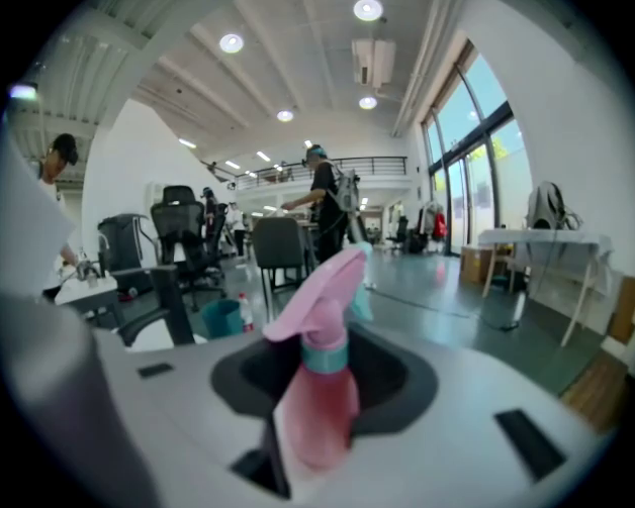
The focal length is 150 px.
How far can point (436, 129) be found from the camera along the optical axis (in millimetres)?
2881

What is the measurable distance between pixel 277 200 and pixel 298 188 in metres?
1.174

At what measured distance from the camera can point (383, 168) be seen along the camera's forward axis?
5.207 metres

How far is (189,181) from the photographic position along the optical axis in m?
2.984

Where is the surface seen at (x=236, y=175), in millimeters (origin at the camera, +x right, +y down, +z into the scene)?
(-4210, -4014, 6731)

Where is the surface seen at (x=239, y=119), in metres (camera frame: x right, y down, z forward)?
(-3.536, -5.905, 4.915)

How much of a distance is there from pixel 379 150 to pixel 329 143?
2.073m

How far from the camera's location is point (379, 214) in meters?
6.989

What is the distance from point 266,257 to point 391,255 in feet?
12.832

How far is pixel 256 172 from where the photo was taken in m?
6.397

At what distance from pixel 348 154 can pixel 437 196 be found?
12.213 feet

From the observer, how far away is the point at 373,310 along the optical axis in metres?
1.268

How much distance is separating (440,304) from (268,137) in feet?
26.290

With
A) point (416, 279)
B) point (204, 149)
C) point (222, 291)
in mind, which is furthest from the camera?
point (204, 149)

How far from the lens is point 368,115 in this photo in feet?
15.149

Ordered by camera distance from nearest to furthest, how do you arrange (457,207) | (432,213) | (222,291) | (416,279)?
(222,291)
(416,279)
(457,207)
(432,213)

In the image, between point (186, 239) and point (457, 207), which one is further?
point (457, 207)

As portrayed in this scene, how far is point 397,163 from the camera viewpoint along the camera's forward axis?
5.022 metres

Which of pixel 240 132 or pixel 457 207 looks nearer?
pixel 457 207

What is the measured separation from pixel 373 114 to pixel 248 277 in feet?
23.874

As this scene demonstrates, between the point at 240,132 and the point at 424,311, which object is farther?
the point at 240,132

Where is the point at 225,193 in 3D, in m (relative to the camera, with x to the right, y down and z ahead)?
(-3.204, -2.091, 4.625)

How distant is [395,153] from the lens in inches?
193.78
